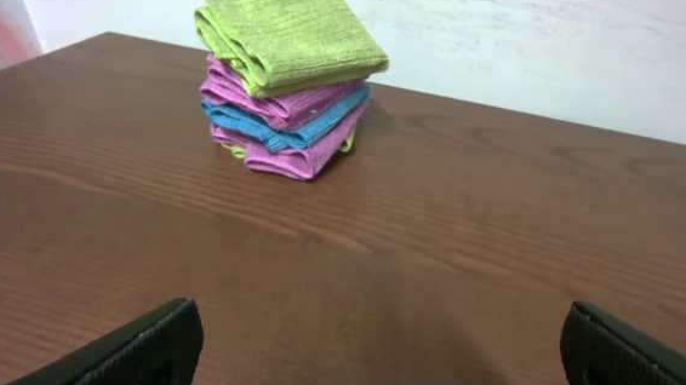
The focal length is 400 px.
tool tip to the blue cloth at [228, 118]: 0.32 metres.
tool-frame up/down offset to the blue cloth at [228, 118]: 0.04 metres down.
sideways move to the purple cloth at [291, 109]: 0.08 metres to the left.
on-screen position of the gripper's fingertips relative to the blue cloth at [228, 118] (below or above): Below.
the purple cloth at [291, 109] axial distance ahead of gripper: 0.26 metres.
